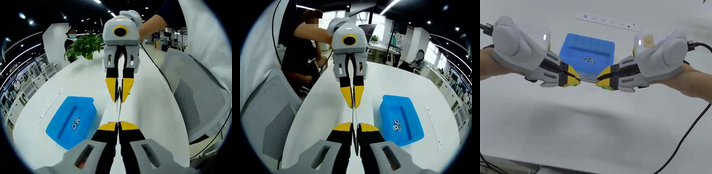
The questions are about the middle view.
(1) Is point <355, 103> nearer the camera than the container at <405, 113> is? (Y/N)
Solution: Y.
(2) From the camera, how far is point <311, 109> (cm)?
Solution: 21.6 cm.
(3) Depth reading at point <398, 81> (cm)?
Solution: 43.5 cm.
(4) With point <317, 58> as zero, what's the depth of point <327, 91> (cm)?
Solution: -46.3 cm.
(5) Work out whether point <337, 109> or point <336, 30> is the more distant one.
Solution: Point <337, 109>.
